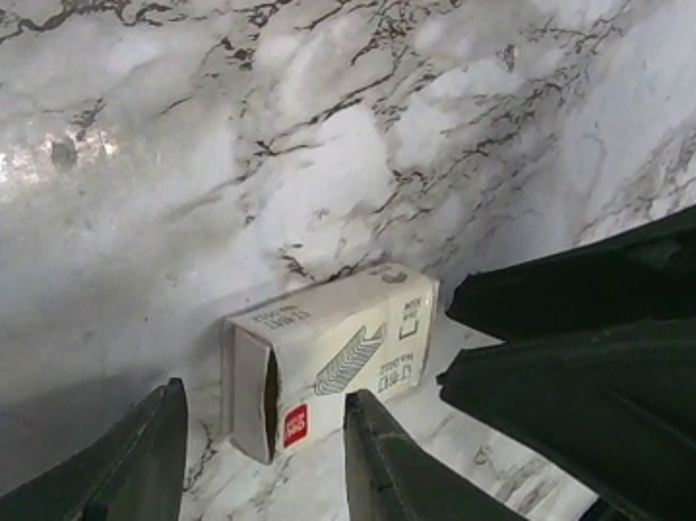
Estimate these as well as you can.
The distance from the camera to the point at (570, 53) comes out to 243mm.
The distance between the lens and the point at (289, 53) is 153mm.
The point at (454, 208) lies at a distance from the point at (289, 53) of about 83mm.
